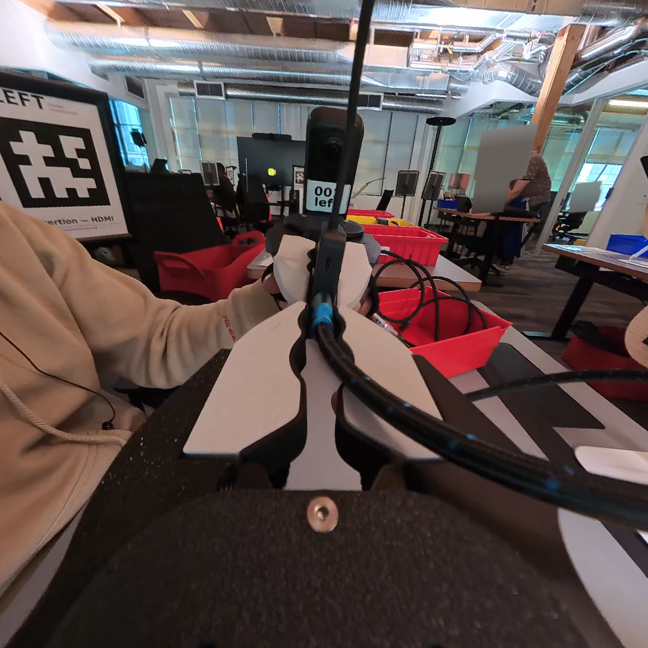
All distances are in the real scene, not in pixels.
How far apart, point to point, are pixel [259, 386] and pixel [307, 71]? roughly 6.45 m
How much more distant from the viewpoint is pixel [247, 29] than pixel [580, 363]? roughly 2.50 m
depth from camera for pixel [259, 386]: roughly 0.08 m
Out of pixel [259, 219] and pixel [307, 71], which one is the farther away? pixel [307, 71]
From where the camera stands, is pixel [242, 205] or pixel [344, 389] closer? pixel [344, 389]
